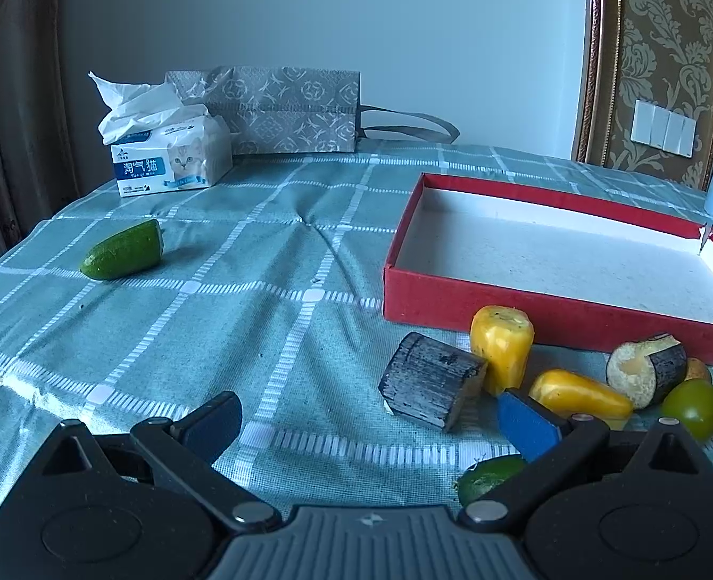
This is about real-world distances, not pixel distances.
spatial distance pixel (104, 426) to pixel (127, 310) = 0.101 m
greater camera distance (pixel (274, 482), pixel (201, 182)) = Pixel (201, 182)
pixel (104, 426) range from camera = 0.151 m
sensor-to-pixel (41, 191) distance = 0.708 m
